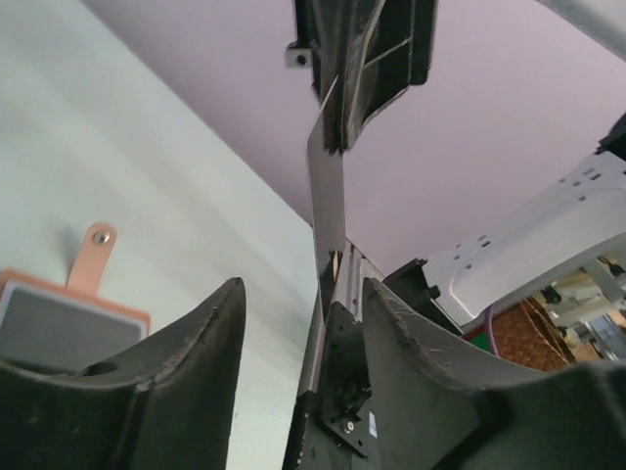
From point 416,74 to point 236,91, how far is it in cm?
51.0

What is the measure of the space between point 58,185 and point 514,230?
1.314 feet

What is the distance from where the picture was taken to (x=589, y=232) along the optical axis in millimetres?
360

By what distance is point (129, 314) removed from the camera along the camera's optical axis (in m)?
0.31

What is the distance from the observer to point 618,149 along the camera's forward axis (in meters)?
0.36

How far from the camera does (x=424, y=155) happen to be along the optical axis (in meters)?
0.69

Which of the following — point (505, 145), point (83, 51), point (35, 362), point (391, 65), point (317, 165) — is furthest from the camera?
point (505, 145)

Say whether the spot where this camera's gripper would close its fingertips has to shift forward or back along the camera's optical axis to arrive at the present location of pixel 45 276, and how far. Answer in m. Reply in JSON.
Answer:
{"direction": "forward", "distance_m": 0.136}

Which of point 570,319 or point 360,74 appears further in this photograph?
point 570,319

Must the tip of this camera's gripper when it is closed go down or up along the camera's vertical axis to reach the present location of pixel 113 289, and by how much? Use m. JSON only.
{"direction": "down", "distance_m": 0.024}

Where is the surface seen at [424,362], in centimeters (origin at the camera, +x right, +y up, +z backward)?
(2.0, -2.3, -7.5)

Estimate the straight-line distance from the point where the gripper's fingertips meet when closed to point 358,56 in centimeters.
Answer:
9.1

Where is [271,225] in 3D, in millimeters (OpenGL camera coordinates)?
(-58, 13, -582)

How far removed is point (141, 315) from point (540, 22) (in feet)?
2.06

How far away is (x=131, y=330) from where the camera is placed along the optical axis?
29.8cm

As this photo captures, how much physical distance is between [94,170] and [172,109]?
0.22m

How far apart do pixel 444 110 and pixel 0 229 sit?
58.9cm

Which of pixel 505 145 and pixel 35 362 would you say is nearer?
pixel 35 362

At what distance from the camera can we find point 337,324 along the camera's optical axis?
527mm

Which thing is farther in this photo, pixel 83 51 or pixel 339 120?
pixel 83 51

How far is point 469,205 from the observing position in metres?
0.72

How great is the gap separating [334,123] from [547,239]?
0.951 ft

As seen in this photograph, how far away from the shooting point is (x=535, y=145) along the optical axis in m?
0.66

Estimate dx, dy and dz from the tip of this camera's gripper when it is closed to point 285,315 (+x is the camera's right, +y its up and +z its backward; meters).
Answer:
(-0.028, -0.073, -0.324)

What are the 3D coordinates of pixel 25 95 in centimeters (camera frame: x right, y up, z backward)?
(-26.4, 12.8, -37.9)

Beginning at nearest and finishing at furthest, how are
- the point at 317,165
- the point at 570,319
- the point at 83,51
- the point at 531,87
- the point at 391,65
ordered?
the point at 317,165, the point at 391,65, the point at 83,51, the point at 531,87, the point at 570,319

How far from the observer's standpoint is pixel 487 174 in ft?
2.26
